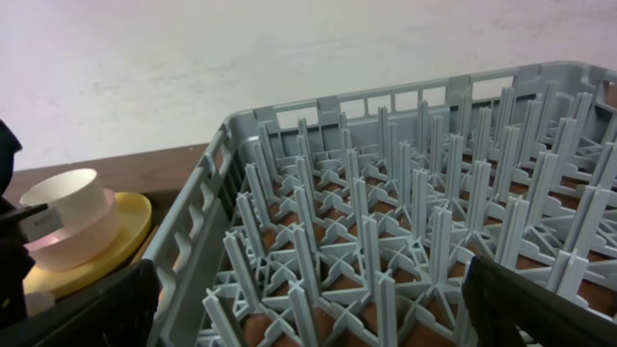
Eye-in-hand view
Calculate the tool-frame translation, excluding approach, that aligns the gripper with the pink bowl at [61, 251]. 272mm left, then 151mm down.
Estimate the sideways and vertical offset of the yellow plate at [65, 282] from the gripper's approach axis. 257mm left, then 173mm down.
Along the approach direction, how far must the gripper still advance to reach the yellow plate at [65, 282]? ~177mm.
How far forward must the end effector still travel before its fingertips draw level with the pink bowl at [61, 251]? ~202mm.
